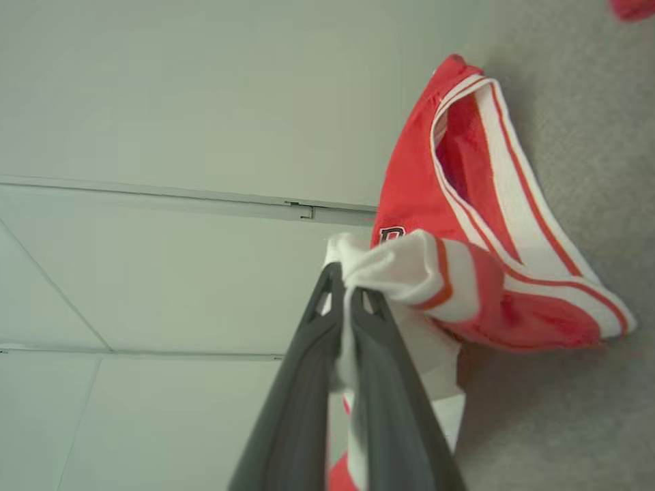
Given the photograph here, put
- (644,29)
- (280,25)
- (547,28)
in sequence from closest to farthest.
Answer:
(644,29) < (547,28) < (280,25)

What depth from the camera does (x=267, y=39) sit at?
19.30 inches

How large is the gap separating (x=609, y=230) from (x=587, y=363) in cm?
5.2

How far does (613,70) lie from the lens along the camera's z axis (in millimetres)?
120

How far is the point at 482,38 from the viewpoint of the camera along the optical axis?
0.210 m

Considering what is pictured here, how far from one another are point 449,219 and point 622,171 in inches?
3.64

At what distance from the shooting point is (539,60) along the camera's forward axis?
159mm

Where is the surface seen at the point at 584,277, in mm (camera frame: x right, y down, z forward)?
(102, 13, 130)

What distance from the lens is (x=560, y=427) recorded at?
0.457 feet

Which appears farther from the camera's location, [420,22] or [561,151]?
[420,22]

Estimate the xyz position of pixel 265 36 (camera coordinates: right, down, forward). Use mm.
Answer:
(-88, -303, 487)

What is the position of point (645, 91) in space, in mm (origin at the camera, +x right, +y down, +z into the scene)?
(109, -53, 109)

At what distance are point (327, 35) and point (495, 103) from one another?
398 millimetres

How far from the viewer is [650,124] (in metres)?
0.107

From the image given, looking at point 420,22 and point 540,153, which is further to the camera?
point 420,22

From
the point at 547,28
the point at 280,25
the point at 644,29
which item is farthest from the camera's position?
the point at 280,25

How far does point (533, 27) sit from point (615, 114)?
0.077 m

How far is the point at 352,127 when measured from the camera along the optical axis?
621 mm

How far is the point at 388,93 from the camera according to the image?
0.575 metres

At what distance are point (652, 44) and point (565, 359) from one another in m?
0.121

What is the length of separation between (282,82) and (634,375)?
1.834 feet

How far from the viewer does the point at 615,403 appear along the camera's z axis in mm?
117

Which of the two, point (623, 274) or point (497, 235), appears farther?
point (497, 235)
